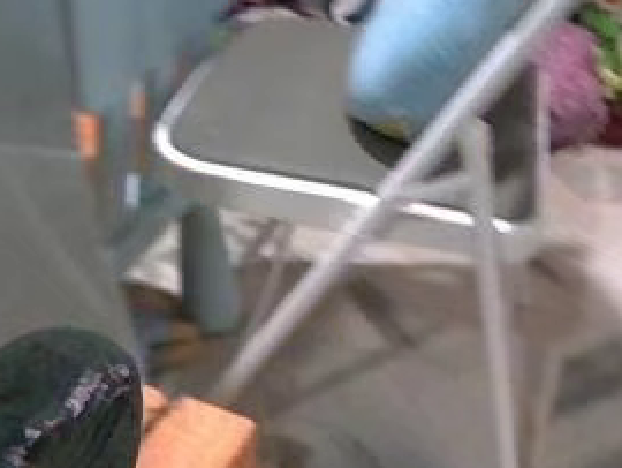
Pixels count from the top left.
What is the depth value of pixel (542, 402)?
Close to 45.0 in.
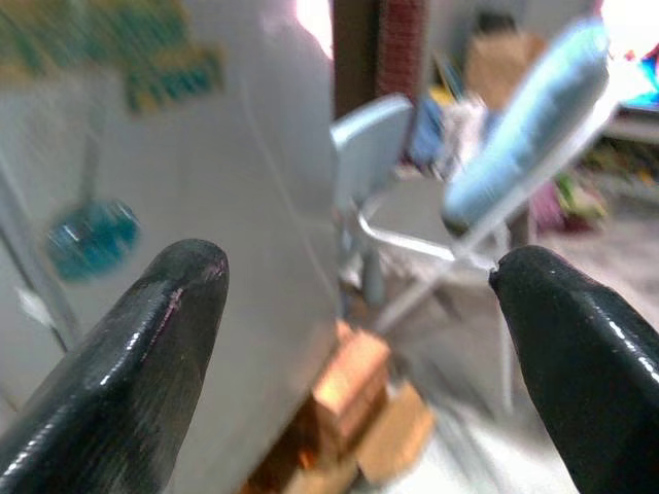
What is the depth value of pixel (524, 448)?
Close to 34.7 in.
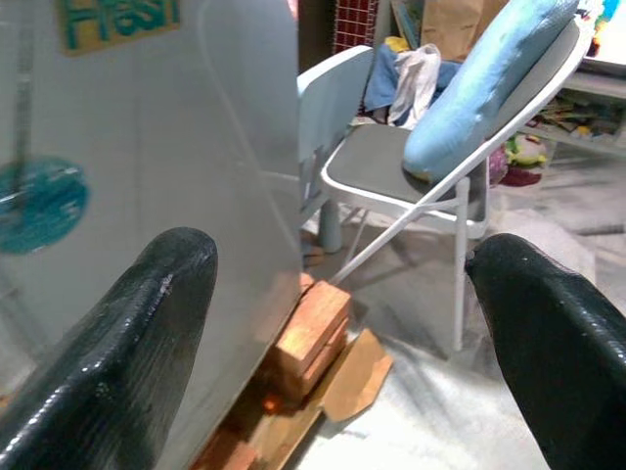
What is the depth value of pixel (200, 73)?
Close to 14.4 in.
